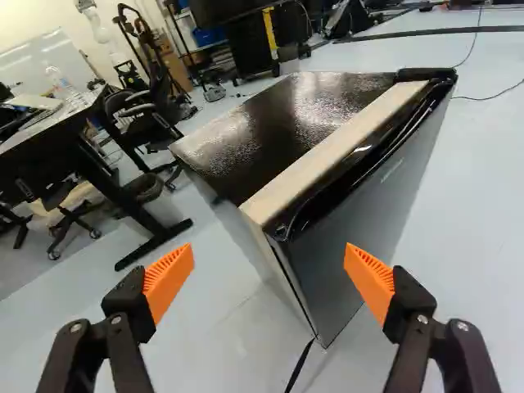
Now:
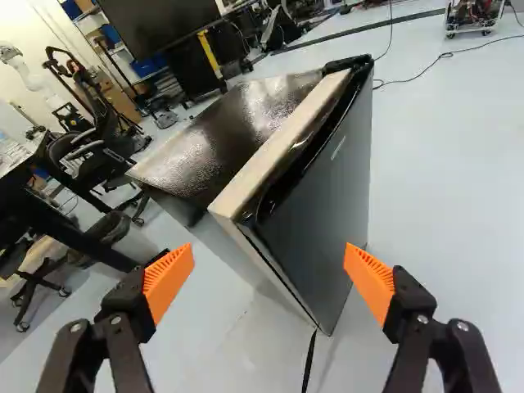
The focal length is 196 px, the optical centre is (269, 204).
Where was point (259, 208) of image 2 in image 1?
[292, 222]
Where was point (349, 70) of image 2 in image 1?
[426, 82]
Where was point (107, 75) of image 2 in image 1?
[169, 39]
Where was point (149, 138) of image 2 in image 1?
[195, 109]
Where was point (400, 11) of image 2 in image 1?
[490, 20]
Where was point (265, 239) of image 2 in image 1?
[291, 255]
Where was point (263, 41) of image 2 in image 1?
[328, 27]
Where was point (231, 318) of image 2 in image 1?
[234, 300]
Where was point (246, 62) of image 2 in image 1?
[305, 47]
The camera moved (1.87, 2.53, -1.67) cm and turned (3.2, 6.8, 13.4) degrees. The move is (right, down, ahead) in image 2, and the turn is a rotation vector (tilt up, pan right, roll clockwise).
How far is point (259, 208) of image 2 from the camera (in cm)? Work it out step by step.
Match in image 1: (292, 222)
Lens distortion: small
Without the rotation = (292, 222) rotated by (-3.2, -6.8, -13.4) degrees = (274, 230)
Shift in y = 230 - 208 = 22 px
Pixels from centre = 230 - 204 = 26 px
Depth = (focal length × move down - pixels from centre × move ahead) / shift = (196 × 2.53 - 26 × (-1.67)) / 22 = (495.88 - (-43.42)) / 22 = 539.3 / 22 = 24.5 cm
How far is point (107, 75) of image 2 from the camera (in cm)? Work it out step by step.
Match in image 1: (169, 39)
Lens distortion: small
Without the rotation = (169, 39) rotated by (-3.2, -6.8, -13.4) degrees = (106, 75)
Shift in x = 106 - 107 = -1 px, too small to triangulate
Estimated depth ≈ 404.4 cm
